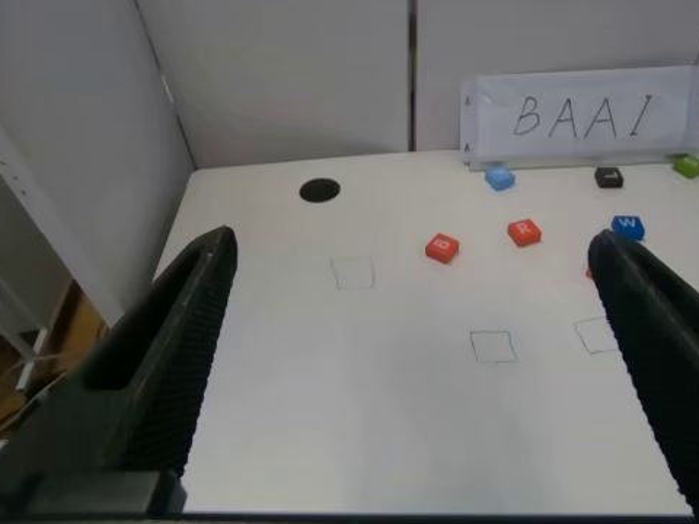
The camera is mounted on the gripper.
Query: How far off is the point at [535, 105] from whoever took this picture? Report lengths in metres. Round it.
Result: 0.65 m
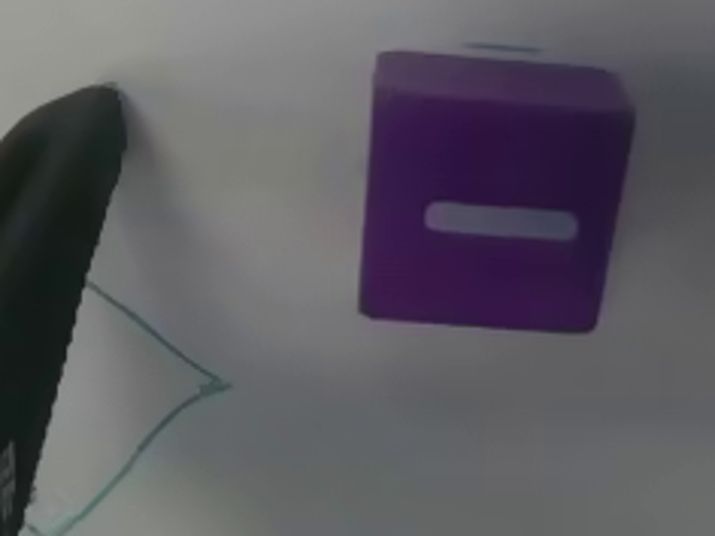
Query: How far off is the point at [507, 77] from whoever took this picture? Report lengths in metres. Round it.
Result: 0.11 m
